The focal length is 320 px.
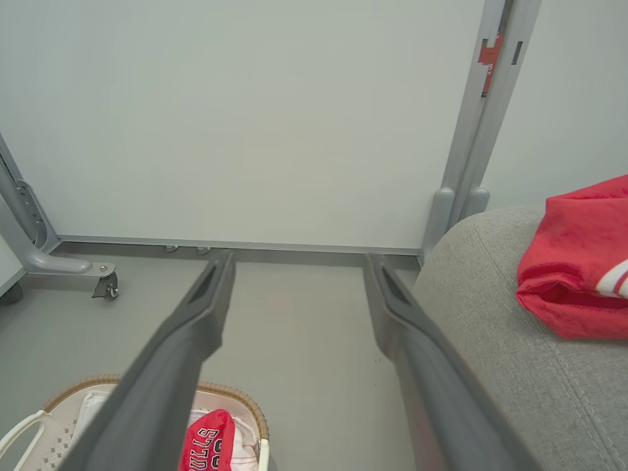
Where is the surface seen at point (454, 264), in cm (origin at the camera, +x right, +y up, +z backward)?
(16.4, -3.4, -38.9)

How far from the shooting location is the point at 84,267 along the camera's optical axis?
68.0cm

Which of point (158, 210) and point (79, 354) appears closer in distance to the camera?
point (79, 354)

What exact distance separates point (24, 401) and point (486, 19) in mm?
1012

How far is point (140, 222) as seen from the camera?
744mm

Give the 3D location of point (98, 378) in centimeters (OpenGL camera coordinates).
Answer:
(-28.6, -19.1, -39.7)

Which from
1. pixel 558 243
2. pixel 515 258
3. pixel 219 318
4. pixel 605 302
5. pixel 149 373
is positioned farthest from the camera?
pixel 515 258

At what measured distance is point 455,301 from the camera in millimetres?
361

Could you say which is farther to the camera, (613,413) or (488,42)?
(488,42)

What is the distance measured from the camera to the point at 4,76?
55.5 cm

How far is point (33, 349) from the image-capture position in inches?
23.45

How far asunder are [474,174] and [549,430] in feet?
1.71

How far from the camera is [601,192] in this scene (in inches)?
12.51

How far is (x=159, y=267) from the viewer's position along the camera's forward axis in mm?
804

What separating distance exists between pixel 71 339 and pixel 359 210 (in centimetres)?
66.8

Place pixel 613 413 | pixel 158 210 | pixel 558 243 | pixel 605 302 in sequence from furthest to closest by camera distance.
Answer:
1. pixel 158 210
2. pixel 558 243
3. pixel 605 302
4. pixel 613 413

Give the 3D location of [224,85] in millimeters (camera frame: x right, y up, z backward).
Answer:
(-163, 274, -570)

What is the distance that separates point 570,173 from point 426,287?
0.45 meters

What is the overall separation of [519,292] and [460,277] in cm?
9.5

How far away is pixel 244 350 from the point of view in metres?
0.61

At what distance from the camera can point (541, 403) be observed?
9.43 inches

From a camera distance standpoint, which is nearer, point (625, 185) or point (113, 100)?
point (625, 185)

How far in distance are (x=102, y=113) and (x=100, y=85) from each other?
0.06 m
